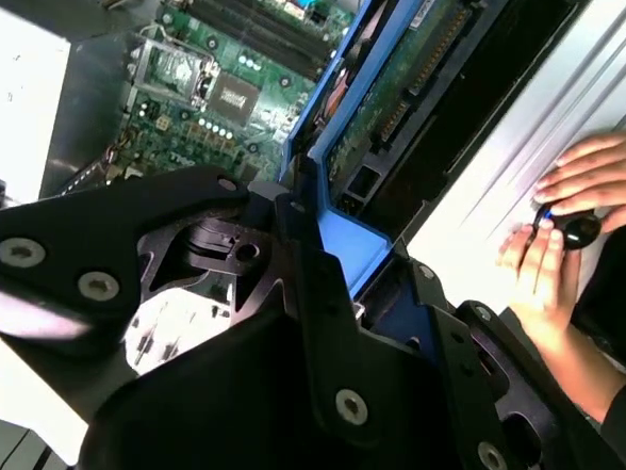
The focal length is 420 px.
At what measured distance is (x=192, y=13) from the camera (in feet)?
1.20

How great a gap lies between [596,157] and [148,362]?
0.61m

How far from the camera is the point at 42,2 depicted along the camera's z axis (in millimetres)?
287

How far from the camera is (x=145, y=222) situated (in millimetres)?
84

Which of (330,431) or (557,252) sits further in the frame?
(557,252)

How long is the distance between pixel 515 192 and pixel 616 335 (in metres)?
0.24

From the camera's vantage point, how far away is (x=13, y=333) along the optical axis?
6.4 cm

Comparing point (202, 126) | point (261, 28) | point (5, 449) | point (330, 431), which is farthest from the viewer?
point (5, 449)

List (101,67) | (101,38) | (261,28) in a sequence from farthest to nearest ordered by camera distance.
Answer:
(261,28)
(101,67)
(101,38)

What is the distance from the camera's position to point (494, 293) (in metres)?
0.55

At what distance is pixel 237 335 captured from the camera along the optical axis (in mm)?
76

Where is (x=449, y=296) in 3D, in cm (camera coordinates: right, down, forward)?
(18.0, 8.1, 55.7)

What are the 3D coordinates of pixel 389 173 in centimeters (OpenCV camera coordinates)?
(2.4, -1.9, 13.0)

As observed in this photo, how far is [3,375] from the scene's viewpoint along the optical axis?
0.215ft

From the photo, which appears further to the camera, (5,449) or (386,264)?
(5,449)

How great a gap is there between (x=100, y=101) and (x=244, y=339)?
1.116 feet

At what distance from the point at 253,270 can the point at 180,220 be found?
0.090ft

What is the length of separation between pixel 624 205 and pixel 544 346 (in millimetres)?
194

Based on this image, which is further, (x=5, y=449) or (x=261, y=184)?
(x=5, y=449)

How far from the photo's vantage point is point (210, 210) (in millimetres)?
99

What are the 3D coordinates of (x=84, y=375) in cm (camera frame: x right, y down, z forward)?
(-3.6, 2.2, 6.5)

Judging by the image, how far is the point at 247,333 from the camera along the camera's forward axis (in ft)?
0.26

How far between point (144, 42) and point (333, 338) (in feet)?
1.22
